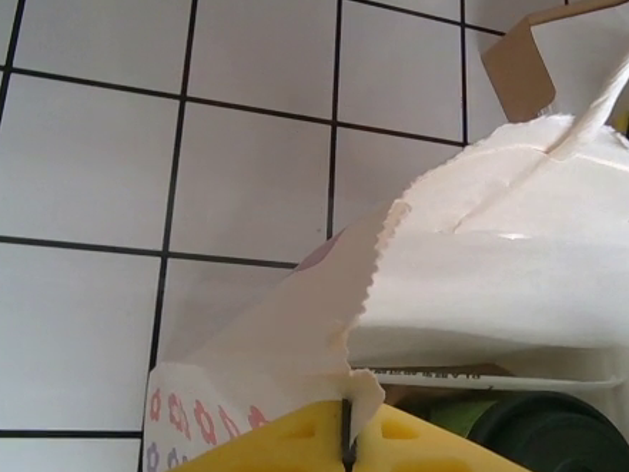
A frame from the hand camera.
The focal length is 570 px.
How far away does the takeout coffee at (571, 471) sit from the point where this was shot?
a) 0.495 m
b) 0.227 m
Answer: b
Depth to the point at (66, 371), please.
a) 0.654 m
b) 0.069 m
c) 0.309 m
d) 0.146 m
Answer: c
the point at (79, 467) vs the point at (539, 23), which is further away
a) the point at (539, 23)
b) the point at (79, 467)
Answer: a
